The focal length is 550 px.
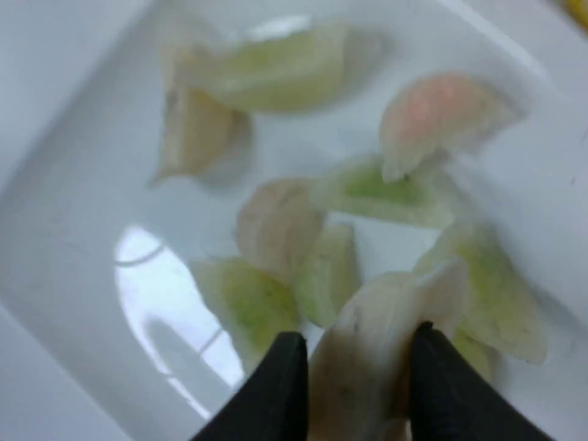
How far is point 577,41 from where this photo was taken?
17.2 centimetres

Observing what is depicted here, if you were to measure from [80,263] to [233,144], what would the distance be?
9.4 cm

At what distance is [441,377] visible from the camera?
9.1cm

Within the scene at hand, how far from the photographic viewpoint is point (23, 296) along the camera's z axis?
0.898 ft

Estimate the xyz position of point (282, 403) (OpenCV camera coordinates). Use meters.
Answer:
(-0.002, 0.029, 0.087)

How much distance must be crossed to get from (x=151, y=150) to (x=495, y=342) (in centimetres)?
15.9

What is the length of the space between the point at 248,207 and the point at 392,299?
0.113 meters

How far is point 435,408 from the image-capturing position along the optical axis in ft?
0.297

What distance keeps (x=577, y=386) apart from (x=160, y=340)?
17.4cm

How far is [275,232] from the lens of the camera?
212mm

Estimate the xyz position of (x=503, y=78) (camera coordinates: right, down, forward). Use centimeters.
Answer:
(7.2, -4.9, 18.7)

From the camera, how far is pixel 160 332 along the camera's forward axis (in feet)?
0.833

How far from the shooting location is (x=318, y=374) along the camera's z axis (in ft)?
0.366

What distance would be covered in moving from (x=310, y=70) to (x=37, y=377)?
20.1 cm

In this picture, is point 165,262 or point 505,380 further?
point 165,262

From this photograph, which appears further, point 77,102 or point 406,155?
point 77,102

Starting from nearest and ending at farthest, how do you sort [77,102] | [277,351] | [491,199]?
[277,351] → [491,199] → [77,102]

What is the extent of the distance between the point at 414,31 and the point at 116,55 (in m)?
0.122

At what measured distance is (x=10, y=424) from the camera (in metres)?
0.295

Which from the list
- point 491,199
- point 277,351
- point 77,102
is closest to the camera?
point 277,351

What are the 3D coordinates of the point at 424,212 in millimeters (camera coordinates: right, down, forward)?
(48, -3, 201)

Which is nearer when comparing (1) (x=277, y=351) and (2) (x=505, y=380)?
(1) (x=277, y=351)

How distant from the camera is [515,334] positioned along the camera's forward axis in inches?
7.83
